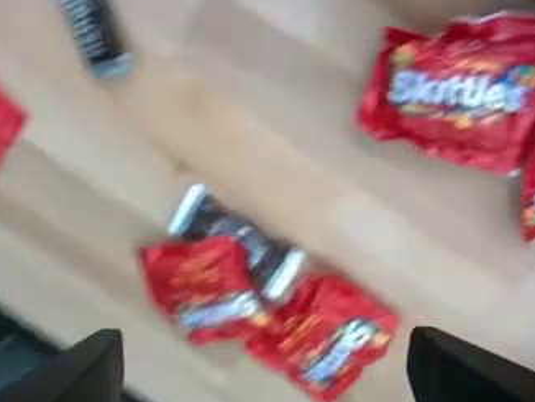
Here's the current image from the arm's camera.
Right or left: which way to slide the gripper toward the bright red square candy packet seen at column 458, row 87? Right.
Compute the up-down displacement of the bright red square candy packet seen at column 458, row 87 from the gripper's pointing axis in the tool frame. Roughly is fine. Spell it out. Up: two inches.
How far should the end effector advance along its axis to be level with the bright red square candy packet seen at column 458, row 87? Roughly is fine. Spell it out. Six inches.
